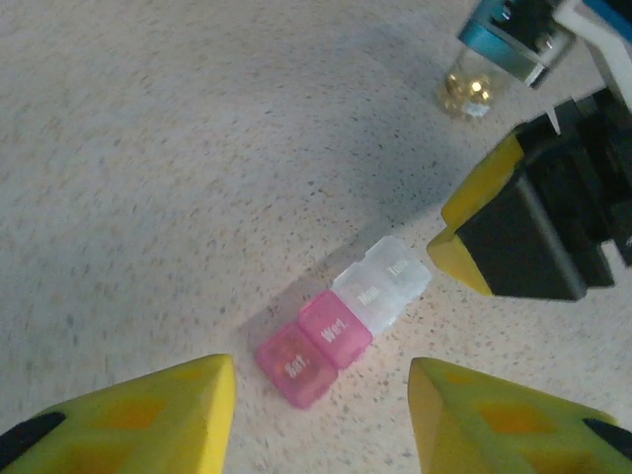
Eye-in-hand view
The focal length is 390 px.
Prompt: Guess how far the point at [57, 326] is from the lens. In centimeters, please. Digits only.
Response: 20.1

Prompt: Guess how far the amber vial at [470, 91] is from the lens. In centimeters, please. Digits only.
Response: 31.8

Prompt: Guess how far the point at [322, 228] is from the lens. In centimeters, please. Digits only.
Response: 26.4

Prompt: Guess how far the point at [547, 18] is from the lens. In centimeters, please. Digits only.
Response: 14.1

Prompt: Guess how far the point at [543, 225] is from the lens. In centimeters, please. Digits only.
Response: 15.2

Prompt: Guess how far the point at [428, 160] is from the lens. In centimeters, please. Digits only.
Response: 31.5

